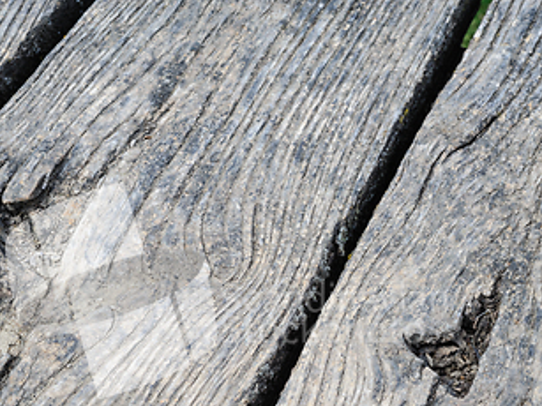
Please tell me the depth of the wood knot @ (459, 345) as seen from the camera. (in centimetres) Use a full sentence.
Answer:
The distance from the camera to the wood knot @ (459, 345) is 33.5 centimetres.
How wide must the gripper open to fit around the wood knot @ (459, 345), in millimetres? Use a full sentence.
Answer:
A grasp on the wood knot @ (459, 345) requires a jaw opening of about 24 millimetres.
